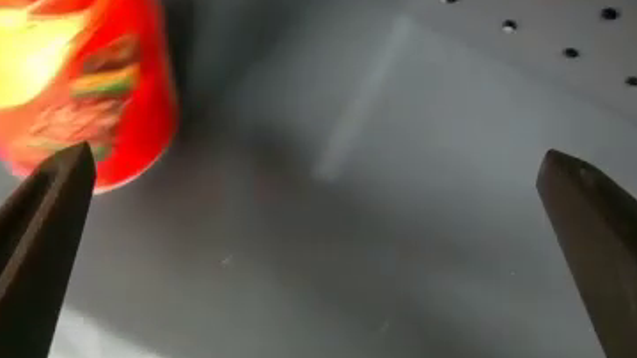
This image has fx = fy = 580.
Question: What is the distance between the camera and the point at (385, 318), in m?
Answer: 0.221 m from the camera.

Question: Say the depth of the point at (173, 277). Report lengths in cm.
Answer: 21.6 cm.

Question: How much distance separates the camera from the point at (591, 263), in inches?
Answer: The depth is 4.2 in.

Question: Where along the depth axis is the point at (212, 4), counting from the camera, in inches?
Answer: Depth: 10.1 in.

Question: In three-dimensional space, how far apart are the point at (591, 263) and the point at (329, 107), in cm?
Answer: Around 15.6 cm, point to point.

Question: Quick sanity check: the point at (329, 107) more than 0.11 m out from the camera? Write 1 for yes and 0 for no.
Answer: 1

